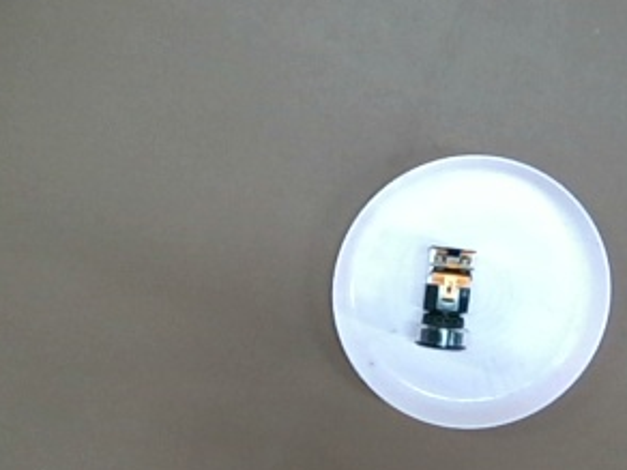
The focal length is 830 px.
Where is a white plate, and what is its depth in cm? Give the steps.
Pixel: (542, 275)
Edges: (333, 291), (608, 291)
Apparent size = 608 − 333 = 275 px
Real size ≈ 18.6 cm
Depth = focal length × real size ÷ apparent size = 830 × 18.6 ÷ 275 = 56.1 cm
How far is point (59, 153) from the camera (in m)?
0.563
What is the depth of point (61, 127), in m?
0.559
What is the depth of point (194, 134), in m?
0.558
